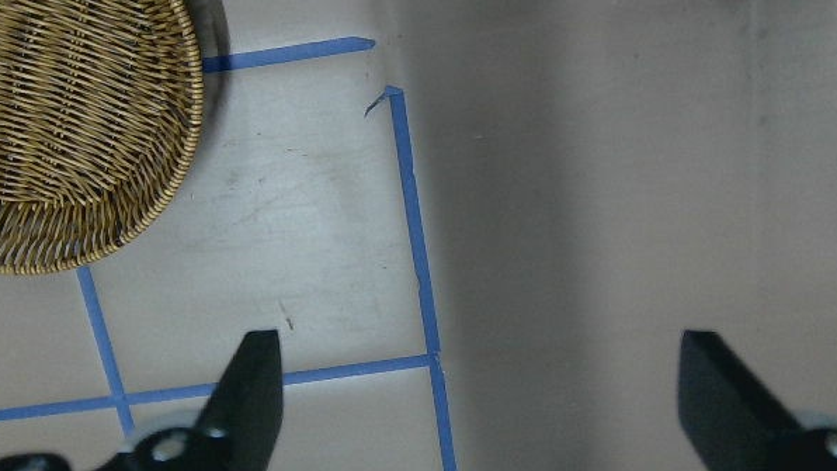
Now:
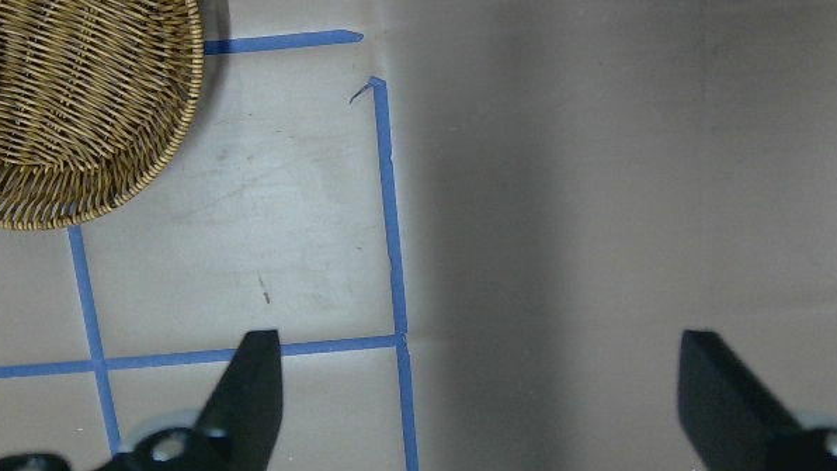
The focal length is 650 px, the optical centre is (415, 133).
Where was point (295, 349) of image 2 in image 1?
[324, 374]
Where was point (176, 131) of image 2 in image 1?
[179, 161]
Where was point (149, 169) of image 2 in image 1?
[154, 203]
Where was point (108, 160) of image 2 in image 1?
[111, 193]
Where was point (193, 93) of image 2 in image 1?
[194, 120]
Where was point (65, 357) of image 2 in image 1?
[84, 395]
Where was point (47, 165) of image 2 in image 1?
[46, 201]
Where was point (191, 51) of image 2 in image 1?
[189, 74]
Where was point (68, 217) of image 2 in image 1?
[72, 258]
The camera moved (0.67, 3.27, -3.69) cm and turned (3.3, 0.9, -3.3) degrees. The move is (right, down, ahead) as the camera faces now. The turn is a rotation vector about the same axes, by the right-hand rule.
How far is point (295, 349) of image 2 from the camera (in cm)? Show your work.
In image 1: (324, 374)
Lens distortion: small
Without the rotation = (324, 374) rotated by (-3.3, -0.9, 3.3) degrees = (296, 412)
Parallax in y = 412 - 349 = 63 px
Pixels from centre = 412 - 133 = 279 px
Depth = (focal length · move down - pixels from centre · move ahead) / parallax = (650 · 3.27 - 279 · (-3.69)) / 63 = (2125.5 - (-1029.51)) / 63 = 3155.01 / 63 = 50.1 cm
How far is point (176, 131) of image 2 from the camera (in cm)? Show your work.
In image 1: (179, 161)
Lens distortion: small
Without the rotation = (179, 161) rotated by (-3.3, -0.9, 3.3) degrees = (164, 185)
Parallax in y = 185 - 131 = 54 px
Pixels from centre = 185 - 133 = 52 px
Depth = (focal length · move down - pixels from centre · move ahead) / parallax = (650 · 3.27 - 52 · (-3.69)) / 54 = (2125.5 - (-191.88)) / 54 = 2317.38 / 54 = 42.9 cm
